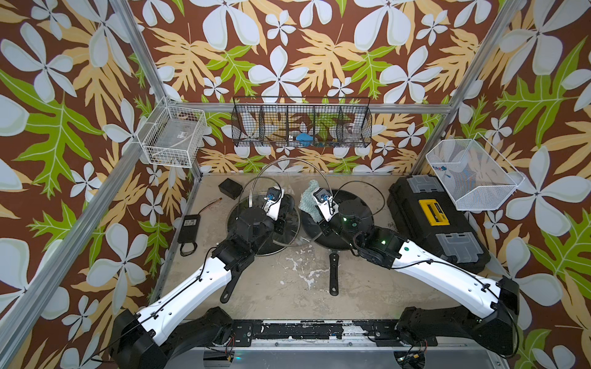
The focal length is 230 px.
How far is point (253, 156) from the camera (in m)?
1.186
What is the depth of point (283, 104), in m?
0.934
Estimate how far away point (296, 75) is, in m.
0.860
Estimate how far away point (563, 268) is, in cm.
55.6
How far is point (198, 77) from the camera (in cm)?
87.3
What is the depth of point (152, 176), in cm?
87.0
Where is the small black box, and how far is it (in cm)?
(233, 190), 110.0 cm
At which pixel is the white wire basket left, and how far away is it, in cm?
(173, 136), 87.1 cm
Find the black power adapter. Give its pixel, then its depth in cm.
(189, 229), 100.1 cm
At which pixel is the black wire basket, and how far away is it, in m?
(305, 122), 1.020 m
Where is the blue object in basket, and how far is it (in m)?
(305, 139), 0.952 m
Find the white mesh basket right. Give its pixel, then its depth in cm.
(476, 176), 83.2 cm
